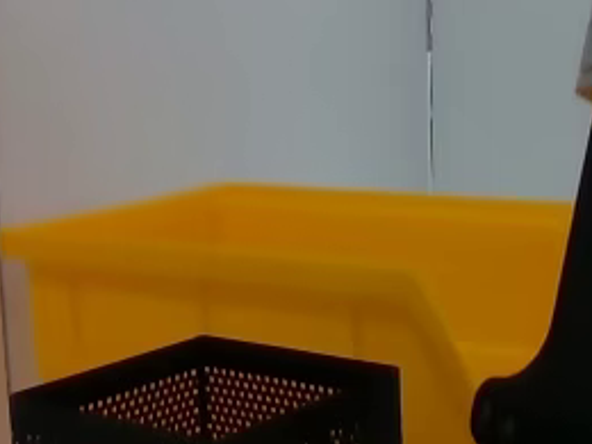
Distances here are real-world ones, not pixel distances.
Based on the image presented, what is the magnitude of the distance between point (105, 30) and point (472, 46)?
12.64 inches

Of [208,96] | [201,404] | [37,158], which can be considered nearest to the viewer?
[201,404]

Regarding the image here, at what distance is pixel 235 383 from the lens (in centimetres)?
38.4

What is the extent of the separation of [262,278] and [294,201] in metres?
0.140

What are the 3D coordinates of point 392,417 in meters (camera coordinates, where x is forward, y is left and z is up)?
(0.345, -0.024, -0.049)

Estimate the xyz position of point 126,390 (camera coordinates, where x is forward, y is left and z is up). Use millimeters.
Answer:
(372, 45, -45)

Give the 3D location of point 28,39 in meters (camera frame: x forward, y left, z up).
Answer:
(0.602, 0.114, 0.077)

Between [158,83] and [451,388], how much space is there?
0.304 metres

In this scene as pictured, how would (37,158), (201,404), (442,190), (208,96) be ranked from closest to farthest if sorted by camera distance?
(201,404)
(37,158)
(208,96)
(442,190)

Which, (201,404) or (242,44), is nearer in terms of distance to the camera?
(201,404)

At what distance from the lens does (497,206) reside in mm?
541

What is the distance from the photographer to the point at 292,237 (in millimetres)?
593

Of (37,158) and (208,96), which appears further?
(208,96)

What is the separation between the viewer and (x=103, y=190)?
64.5cm

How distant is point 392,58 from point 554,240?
0.365 metres

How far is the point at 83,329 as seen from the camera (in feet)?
1.671

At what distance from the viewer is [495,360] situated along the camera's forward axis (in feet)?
1.780

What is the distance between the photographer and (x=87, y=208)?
63.8 cm

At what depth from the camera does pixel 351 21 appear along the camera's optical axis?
0.827 metres

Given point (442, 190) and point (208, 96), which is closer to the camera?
point (208, 96)

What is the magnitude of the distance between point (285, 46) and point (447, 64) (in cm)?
16.9

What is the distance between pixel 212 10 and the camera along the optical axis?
0.710m

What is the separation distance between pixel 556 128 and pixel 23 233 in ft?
1.475
